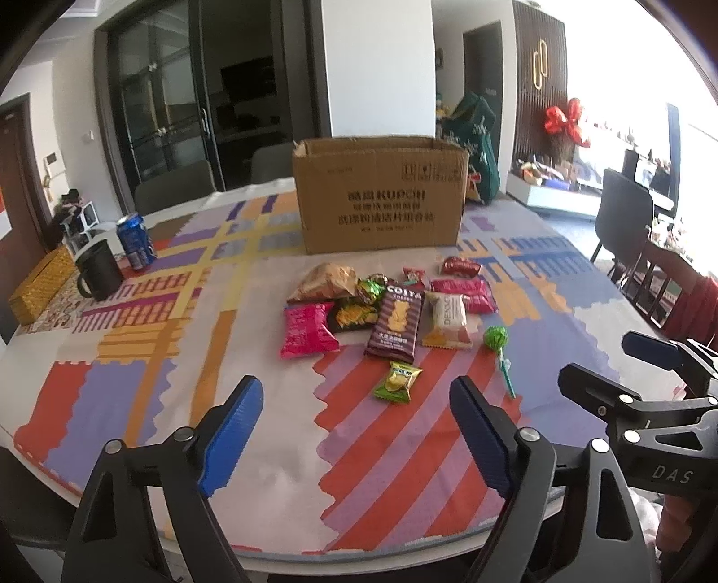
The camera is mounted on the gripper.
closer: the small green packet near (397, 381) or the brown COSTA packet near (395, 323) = small green packet
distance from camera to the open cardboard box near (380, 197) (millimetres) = 343
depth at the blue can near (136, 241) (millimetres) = 389
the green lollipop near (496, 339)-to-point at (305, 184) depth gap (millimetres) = 88
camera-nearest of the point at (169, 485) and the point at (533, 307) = point at (169, 485)
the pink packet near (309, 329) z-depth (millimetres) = 255
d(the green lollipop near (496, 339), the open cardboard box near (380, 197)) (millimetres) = 227
